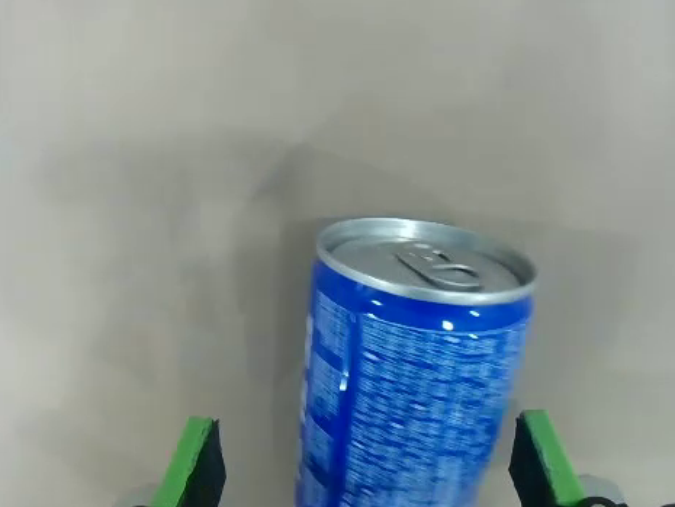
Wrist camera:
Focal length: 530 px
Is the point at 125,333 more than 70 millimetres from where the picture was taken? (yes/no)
yes
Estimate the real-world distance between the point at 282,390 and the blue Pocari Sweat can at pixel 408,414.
about 66 millimetres
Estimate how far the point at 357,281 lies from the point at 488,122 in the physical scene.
about 60 millimetres
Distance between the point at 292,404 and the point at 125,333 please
about 59 millimetres
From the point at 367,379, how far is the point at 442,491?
about 35 millimetres
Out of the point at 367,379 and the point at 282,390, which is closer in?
the point at 367,379
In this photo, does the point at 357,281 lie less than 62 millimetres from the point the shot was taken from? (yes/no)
no
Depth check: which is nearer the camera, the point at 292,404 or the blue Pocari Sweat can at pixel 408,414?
the blue Pocari Sweat can at pixel 408,414
